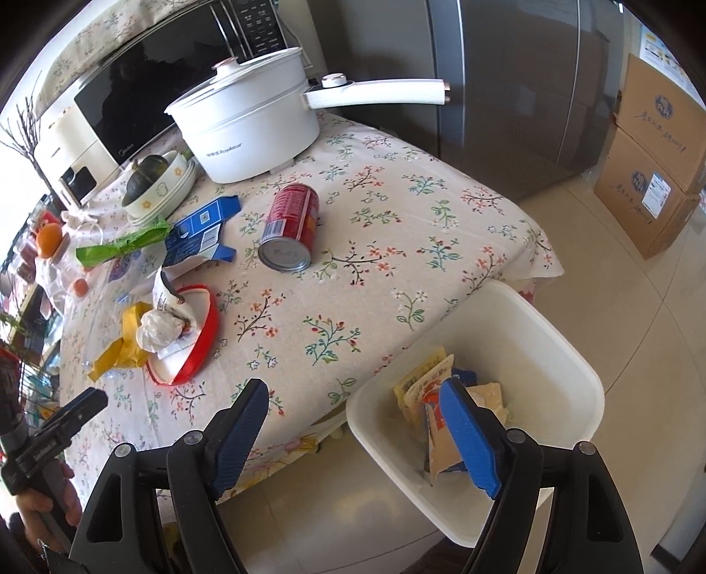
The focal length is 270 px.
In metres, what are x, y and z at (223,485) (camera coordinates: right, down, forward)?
(-0.039, 0.052, 0.062)

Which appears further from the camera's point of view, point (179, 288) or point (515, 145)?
point (515, 145)

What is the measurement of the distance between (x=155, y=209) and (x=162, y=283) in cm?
24.6

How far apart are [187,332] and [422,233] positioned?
9.80 inches

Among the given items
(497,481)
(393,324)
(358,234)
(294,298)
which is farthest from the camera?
(358,234)

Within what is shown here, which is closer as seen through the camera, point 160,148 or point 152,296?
point 152,296

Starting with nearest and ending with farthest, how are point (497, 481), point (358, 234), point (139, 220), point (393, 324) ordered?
1. point (497, 481)
2. point (393, 324)
3. point (358, 234)
4. point (139, 220)

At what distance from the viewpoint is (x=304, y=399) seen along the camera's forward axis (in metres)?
0.201

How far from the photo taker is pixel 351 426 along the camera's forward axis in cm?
23.1

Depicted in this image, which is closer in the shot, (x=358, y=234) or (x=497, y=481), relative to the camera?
(x=497, y=481)

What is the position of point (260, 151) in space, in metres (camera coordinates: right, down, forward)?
(-0.134, -0.226, 0.322)

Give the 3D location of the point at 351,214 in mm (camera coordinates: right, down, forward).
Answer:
(-4, -106, 287)

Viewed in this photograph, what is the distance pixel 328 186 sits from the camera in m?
0.322

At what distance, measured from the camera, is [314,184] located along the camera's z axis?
329 millimetres

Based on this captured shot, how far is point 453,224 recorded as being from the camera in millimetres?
254

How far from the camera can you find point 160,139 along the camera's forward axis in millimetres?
404

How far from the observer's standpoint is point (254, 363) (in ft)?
0.732

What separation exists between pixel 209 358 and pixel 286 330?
0.283 ft

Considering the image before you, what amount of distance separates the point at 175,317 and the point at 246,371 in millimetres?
95

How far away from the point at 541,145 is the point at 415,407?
0.654 meters

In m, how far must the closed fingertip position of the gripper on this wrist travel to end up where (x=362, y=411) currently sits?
0.137

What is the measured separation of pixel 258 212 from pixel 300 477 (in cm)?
46.3

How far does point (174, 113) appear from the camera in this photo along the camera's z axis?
24.6 centimetres

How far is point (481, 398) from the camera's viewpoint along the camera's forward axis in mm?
378

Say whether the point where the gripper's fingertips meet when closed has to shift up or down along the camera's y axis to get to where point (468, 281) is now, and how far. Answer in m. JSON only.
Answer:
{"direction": "up", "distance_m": 0.062}

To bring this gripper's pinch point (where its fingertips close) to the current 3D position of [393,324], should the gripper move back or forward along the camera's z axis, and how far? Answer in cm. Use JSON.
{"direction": "forward", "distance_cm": 8.6}

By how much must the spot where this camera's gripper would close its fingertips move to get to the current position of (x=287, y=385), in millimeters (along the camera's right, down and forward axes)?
(-55, 24, 78)
